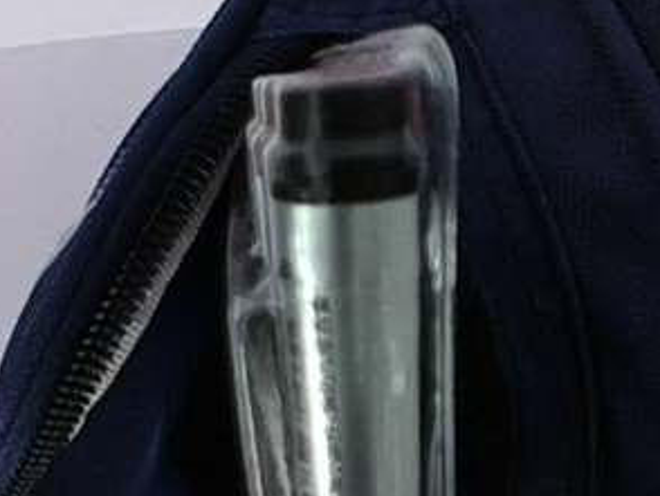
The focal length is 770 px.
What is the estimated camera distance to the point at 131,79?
2.852 ft

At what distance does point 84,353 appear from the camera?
0.373ft

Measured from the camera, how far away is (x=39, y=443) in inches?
4.56

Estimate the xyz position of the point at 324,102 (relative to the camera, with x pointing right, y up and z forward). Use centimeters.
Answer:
(0.0, 1.0, 5.1)

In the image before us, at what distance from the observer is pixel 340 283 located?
5.2 cm

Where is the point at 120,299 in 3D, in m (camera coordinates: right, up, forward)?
(-0.031, -0.008, 0.113)

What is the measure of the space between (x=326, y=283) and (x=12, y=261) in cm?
79.0

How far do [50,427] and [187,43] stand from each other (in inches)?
32.86

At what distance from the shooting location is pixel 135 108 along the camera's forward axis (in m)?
0.853

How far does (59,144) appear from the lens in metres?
0.823

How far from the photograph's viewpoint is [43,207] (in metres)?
0.795

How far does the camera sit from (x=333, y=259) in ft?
0.170

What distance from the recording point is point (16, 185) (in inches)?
31.31

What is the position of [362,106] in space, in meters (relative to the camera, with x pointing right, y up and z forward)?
(0.002, 0.009, 0.051)
